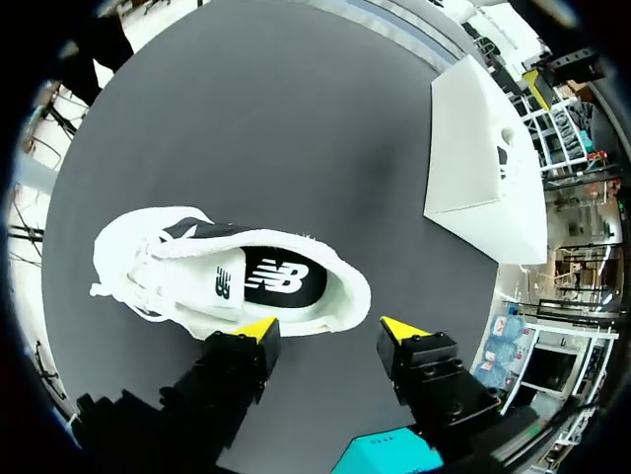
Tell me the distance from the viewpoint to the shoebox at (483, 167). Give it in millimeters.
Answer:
196 millimeters
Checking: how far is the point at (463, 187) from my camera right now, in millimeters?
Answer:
226 millimeters
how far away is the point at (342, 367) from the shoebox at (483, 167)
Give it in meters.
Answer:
0.323 meters
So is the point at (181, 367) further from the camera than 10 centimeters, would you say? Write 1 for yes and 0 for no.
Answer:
1
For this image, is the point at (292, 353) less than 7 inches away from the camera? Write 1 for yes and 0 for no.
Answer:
0
